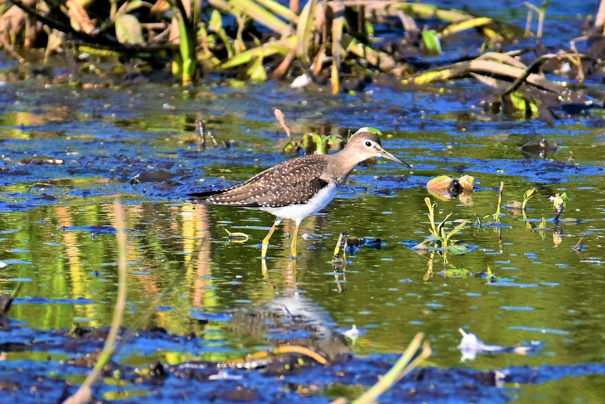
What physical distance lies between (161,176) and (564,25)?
1915 cm

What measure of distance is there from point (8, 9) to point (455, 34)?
771 centimetres

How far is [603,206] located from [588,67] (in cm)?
1212

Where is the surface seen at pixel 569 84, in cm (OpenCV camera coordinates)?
(345, -151, 2594)

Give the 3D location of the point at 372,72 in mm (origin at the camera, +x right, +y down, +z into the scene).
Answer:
(957, -1757, 27311)

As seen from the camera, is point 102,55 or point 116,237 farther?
point 102,55

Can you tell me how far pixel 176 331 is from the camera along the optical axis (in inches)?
412

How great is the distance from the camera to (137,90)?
88.0 ft

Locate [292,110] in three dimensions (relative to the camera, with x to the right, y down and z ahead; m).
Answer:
(-0.12, -1.13, 24.78)

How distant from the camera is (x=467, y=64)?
24.2 m

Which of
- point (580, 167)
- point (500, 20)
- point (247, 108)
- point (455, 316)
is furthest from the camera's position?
point (500, 20)

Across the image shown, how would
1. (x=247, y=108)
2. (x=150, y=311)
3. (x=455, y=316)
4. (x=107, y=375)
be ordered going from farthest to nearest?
(x=247, y=108) → (x=455, y=316) → (x=107, y=375) → (x=150, y=311)

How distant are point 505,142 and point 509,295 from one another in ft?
33.8

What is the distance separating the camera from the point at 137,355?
9759mm

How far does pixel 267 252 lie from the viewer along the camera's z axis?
14344mm

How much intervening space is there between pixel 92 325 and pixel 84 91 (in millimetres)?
16385

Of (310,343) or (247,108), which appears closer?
(310,343)

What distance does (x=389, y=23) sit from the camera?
31.6 meters

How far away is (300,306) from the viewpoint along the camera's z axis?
11524 millimetres

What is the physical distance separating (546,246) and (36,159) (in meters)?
7.10

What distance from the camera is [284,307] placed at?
11.5 meters

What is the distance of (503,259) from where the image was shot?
13.5m
